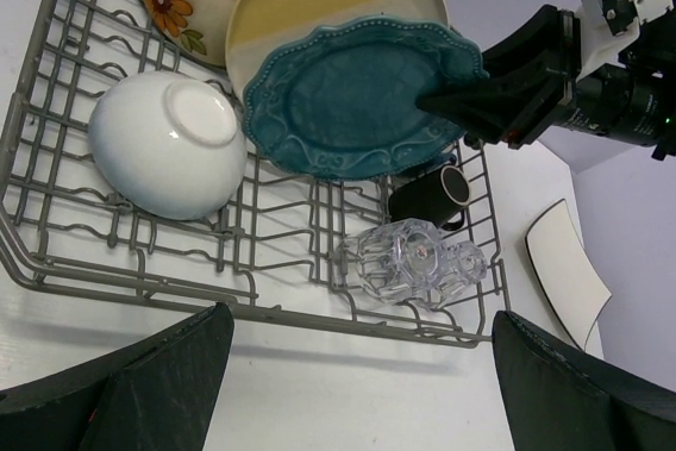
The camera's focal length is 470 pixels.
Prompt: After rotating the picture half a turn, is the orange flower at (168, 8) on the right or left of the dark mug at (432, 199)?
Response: right

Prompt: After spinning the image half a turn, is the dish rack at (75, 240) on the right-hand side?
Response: yes

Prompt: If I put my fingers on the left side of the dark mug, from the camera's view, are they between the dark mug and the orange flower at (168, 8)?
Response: yes

